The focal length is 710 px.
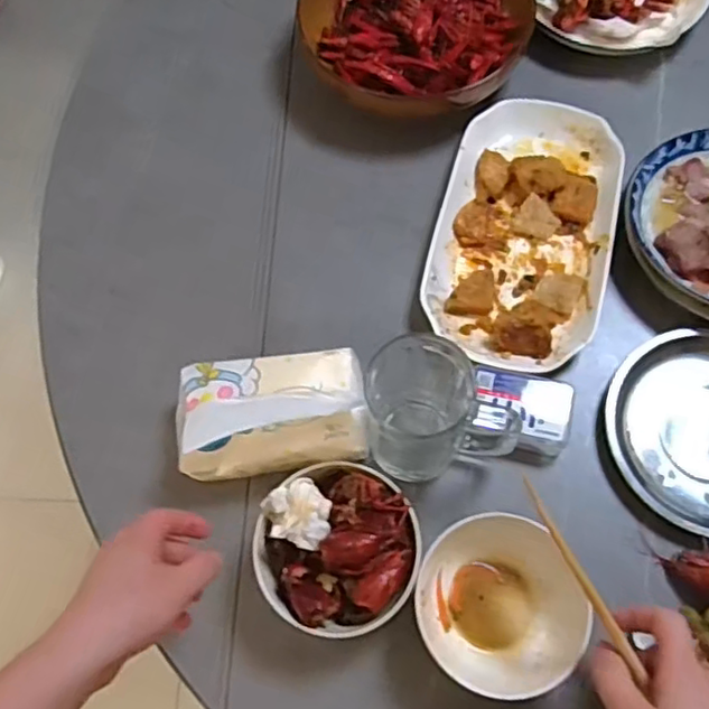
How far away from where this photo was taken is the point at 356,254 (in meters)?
0.667

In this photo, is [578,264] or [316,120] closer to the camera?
[578,264]

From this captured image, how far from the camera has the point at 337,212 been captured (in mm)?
686

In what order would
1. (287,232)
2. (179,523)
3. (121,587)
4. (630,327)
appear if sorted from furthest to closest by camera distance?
1. (287,232)
2. (630,327)
3. (179,523)
4. (121,587)

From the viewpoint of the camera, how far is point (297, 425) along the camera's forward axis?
543mm

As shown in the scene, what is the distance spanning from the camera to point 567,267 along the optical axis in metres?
0.640

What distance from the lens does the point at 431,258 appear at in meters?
0.630

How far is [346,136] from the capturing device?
2.360 feet

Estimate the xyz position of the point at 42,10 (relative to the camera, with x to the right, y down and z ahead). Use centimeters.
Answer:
(-93.0, -102.3, 208.3)

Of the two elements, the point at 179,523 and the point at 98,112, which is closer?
the point at 179,523

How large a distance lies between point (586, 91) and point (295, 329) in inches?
15.78

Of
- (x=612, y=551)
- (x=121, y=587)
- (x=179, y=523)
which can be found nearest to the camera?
(x=121, y=587)

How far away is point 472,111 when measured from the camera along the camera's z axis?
67.3 cm

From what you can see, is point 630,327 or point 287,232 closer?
point 630,327

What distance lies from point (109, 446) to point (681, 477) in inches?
19.30

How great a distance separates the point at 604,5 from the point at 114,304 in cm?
57.8

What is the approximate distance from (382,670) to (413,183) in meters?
0.430

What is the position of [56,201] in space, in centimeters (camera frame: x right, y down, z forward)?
(-29.0, -15.0, 68.7)

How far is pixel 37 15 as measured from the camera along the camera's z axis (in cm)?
207.8

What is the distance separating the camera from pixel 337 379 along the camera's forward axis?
0.564m

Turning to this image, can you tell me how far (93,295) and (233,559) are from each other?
286mm

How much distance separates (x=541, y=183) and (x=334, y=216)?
0.198 metres

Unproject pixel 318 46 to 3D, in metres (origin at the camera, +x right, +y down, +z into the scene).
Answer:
(-0.037, -0.318, 0.721)
